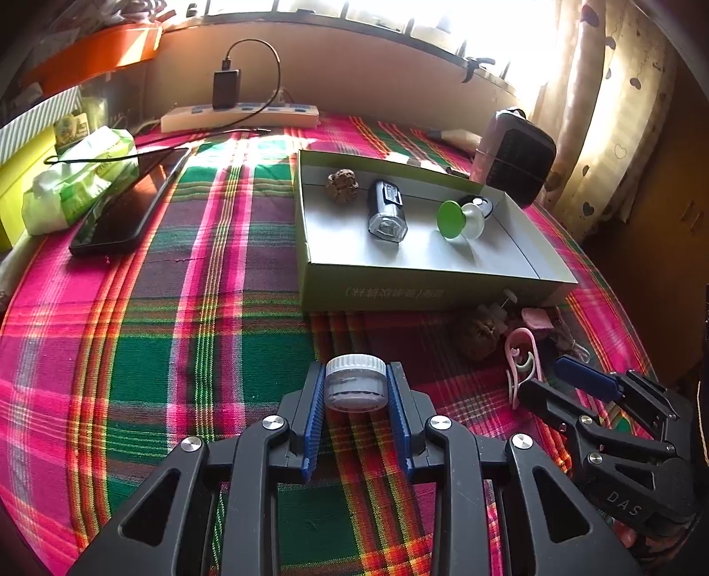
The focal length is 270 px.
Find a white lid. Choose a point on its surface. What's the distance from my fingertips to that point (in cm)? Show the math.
Where the fingertips would meet: at (353, 372), depth ~ 13.1 cm
White lid: at (348, 360), depth ~ 11.1 cm
Forward = object depth - fingertip depth = 11.1 - 13.1 = -2.0 cm
Right of the fingertips ~ -0.2 cm
Down from the fingertips ~ -1.0 cm
Distance = sqrt(forward**2 + right**2 + down**2) = sqrt((-2.0)**2 + (-0.2)**2 + (-1.0)**2) = 2.2 cm
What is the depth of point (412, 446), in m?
0.07
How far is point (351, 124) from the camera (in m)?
0.42
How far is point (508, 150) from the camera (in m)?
0.27
